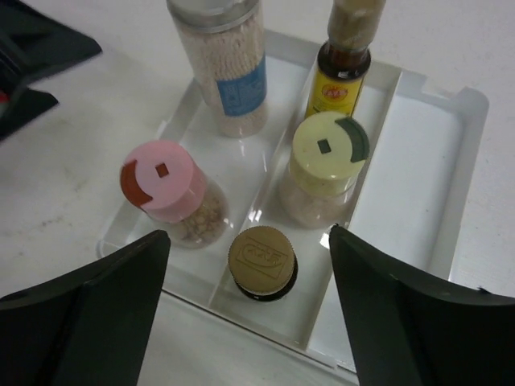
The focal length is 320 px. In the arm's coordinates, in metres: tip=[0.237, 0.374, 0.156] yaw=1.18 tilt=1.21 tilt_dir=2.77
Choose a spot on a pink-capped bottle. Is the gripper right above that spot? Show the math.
Pink-capped bottle: at (173, 189)
Where the gripper would land: (248, 236)
Error right in the image ≈ -0.047 m
Error up in the image ≈ 0.036 m
Image right, in the arm's axes = (cos(yaw), sin(yaw)) = (cos(1.18), sin(1.18)) = (0.381, 0.925)
Image up, in the arm's axes = (-sin(yaw), cos(yaw)) = (-0.925, 0.381)
Move = error right × image right + error up × image up = -0.047 × (0.381, 0.925) + 0.036 × (-0.925, 0.381) = (-0.051, -0.030) m
Goal = tip + move = (0.237, 0.374) + (-0.051, -0.030) = (0.186, 0.344) m
Length of the move = √((-0.051)² + (-0.030)²) = 0.059 m
Lined up (within 0.02 m)? 0.059 ≥ 0.02, so no
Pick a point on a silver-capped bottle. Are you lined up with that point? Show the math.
Silver-capped bottle: at (226, 72)
Where the gripper would land: (248, 236)
Error right in the image ≈ -0.018 m
Error up in the image ≈ 0.126 m
Image right, in the arm's axes = (cos(yaw), sin(yaw)) = (cos(1.18), sin(1.18)) = (0.381, 0.925)
Image up, in the arm's axes = (-sin(yaw), cos(yaw)) = (-0.925, 0.381)
Move = error right × image right + error up × image up = -0.018 × (0.381, 0.925) + 0.126 × (-0.925, 0.381) = (-0.123, 0.031) m
Goal = tip + move = (0.237, 0.374) + (-0.123, 0.031) = (0.114, 0.405) m
Length of the move = √((-0.123)² + 0.031²) = 0.127 m
Lined up (within 0.02 m)? 0.127 ≥ 0.02, so no
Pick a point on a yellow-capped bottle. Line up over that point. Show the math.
Yellow-capped bottle: at (326, 161)
Where the gripper would land: (248, 236)
Error right in the image ≈ 0.045 m
Error up in the image ≈ 0.051 m
Image right, in the arm's axes = (cos(yaw), sin(yaw)) = (cos(1.18), sin(1.18)) = (0.381, 0.925)
Image up, in the arm's axes = (-sin(yaw), cos(yaw)) = (-0.925, 0.381)
Move = error right × image right + error up × image up = 0.045 × (0.381, 0.925) + 0.051 × (-0.925, 0.381) = (-0.030, 0.061) m
Goal = tip + move = (0.237, 0.374) + (-0.030, 0.061) = (0.207, 0.435) m
Length of the move = √((-0.030)² + 0.061²) = 0.068 m
Already lined up (within 0.02 m)? 0.068 ≥ 0.02, so no
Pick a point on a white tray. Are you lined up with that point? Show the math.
White tray: at (471, 105)
Where the gripper would land: (248, 236)
Error right in the image ≈ 0.200 m
Error up in the image ≈ 0.143 m
Image right, in the arm's axes = (cos(yaw), sin(yaw)) = (cos(1.18), sin(1.18)) = (0.381, 0.925)
Image up, in the arm's axes = (-sin(yaw), cos(yaw)) = (-0.925, 0.381)
Move = error right × image right + error up × image up = 0.200 × (0.381, 0.925) + 0.143 × (-0.925, 0.381) = (-0.056, 0.239) m
Goal = tip + move = (0.237, 0.374) + (-0.056, 0.239) = (0.181, 0.613) m
Length of the move = √((-0.056)² + 0.239²) = 0.245 m
Lined up (within 0.02 m)? 0.245 ≥ 0.02, so no
